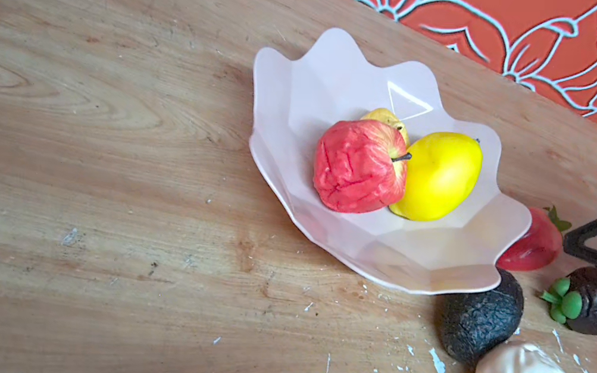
- further back: the pale pink fruit bowl at [335, 76] or the spot at [294, 262]: pale pink fruit bowl at [335, 76]
- foreground pick, the spot at [310, 16] vs the spot at [430, 301]: spot at [430, 301]
- the spot at [91, 297] distance from lens (centimetres): 24
- nearer the camera, the spot at [25, 229] or the spot at [335, 284]: spot at [25, 229]
- distance from camera to the spot at [58, 234] (centimetres): 26
- the spot at [310, 16] distance from the spot at [335, 284] (centimetres): 34
